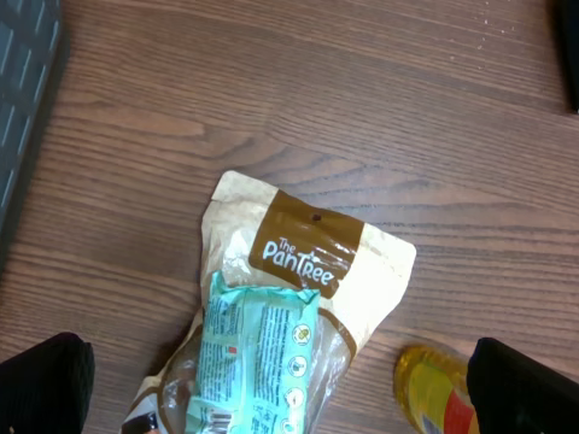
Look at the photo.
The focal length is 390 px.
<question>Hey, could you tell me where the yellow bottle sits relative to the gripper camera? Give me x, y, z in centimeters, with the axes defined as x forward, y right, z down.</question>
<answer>(26.1, 10.4, 10.8)</answer>
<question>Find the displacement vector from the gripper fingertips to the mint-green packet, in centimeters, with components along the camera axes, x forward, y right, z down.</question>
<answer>(15.0, -1.4, 8.0)</answer>
